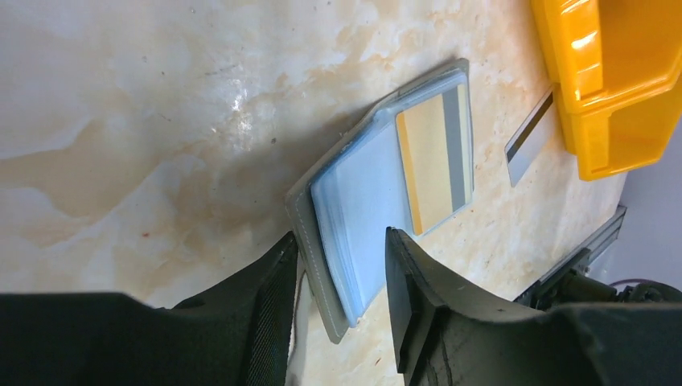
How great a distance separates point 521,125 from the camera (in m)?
0.302

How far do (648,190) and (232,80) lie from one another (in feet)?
2.701

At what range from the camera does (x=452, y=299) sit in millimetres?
81

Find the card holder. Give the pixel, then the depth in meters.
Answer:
[299,205], 0.148 meters

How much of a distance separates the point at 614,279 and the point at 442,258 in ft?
2.316

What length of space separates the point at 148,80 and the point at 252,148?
0.046 meters

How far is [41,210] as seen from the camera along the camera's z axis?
0.108m

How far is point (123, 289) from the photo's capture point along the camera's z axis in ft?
0.430

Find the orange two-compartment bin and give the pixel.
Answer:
(612, 121)

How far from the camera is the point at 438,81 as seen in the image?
0.199 meters

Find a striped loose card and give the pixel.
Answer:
(527,144)

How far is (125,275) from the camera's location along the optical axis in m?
0.130

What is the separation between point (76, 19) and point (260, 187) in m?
0.084

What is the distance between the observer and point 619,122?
37.5cm

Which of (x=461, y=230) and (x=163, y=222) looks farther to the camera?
(x=461, y=230)

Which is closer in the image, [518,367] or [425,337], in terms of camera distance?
[518,367]

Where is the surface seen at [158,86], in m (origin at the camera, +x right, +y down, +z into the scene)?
(-0.065, -0.037, 0.119)

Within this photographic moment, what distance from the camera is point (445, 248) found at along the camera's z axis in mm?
281

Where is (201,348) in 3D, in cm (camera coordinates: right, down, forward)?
(-2.1, 2.2, 4.9)

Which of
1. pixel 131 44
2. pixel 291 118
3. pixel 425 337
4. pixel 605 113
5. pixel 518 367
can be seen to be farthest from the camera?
pixel 605 113
